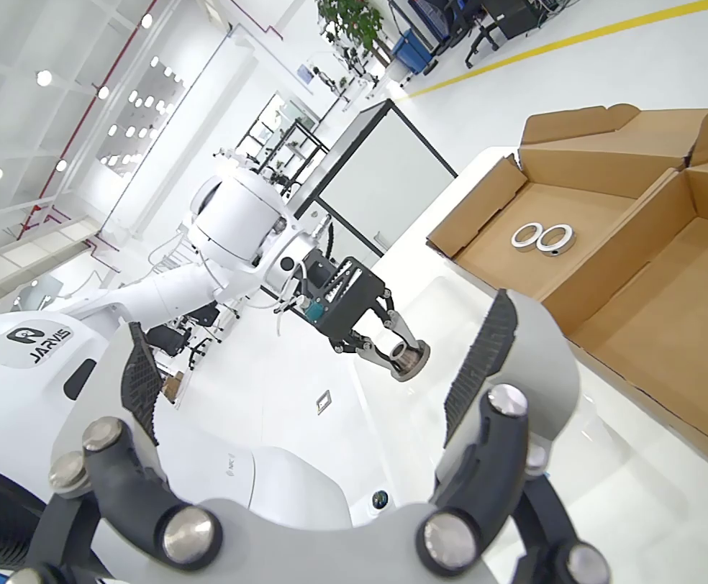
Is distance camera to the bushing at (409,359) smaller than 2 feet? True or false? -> true
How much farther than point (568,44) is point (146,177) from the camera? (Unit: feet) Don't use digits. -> ten feet
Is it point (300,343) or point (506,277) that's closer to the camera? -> point (506,277)
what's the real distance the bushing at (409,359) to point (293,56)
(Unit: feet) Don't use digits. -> twenty-one feet
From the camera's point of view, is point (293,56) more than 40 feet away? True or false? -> false
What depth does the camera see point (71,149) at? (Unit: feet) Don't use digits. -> seventeen feet
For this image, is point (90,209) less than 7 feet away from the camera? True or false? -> false
